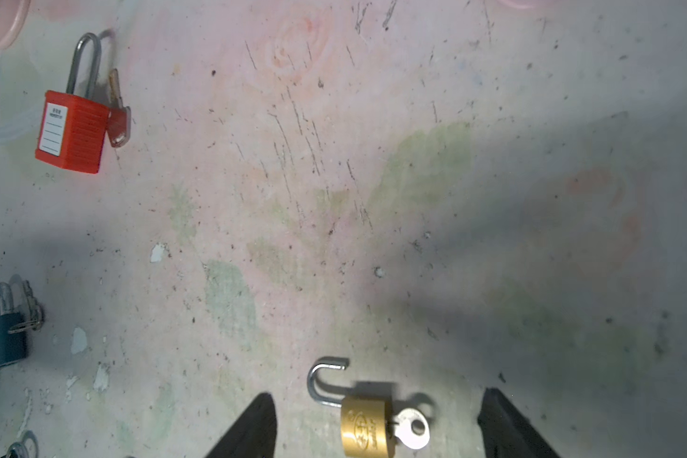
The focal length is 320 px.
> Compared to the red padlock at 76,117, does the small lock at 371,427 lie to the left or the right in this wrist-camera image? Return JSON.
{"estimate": "right"}
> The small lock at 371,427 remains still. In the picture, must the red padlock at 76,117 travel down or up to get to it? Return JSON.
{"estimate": "down"}
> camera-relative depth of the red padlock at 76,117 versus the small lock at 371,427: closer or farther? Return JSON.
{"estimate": "farther"}
